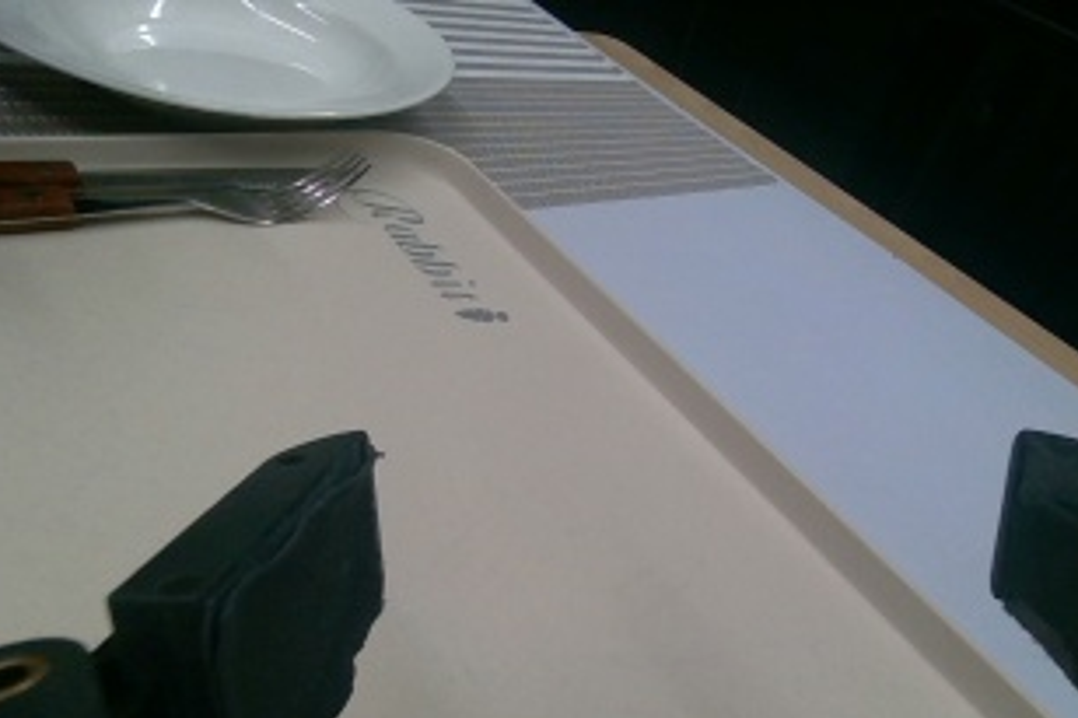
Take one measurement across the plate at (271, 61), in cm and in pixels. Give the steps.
Physical span: about 17.5 cm
Edge pixels: (33, 59), (449, 59)
Span in pixels = 449 - 33 = 416 px
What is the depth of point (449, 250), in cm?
31.4
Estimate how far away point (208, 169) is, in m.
0.302
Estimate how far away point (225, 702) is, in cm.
6.3
